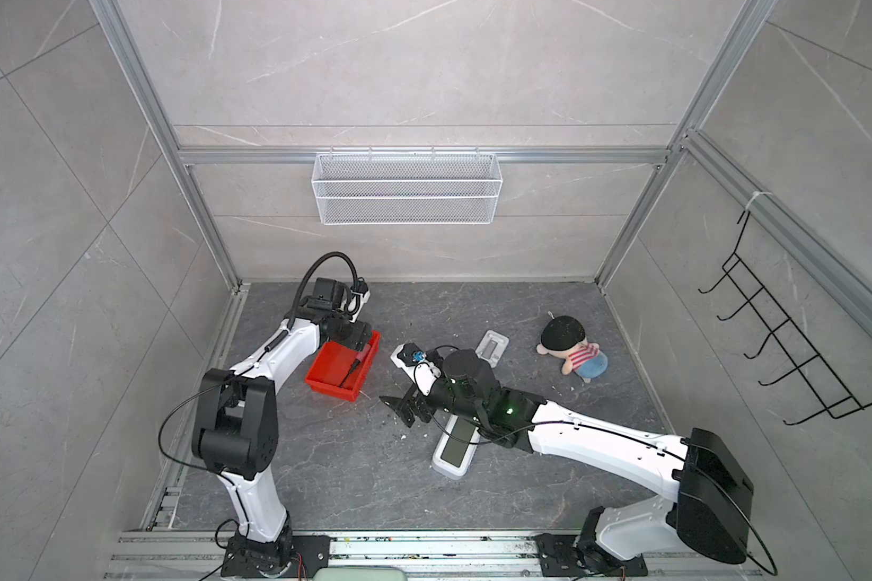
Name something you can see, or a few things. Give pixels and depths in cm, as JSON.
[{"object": "plush doll black hat", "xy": [562, 331], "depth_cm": 100.0}, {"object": "white wire mesh basket", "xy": [344, 195], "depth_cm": 95.9}, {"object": "black wire hook rack", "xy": [837, 401], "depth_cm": 59.2}]
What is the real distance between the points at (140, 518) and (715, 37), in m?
1.554
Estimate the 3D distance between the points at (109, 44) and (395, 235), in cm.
73.7
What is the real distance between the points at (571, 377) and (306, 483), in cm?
70.5
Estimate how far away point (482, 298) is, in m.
1.196
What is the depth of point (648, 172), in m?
0.995
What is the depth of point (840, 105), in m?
0.603
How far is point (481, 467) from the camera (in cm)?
86.3
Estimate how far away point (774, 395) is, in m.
0.713
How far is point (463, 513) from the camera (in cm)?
80.6
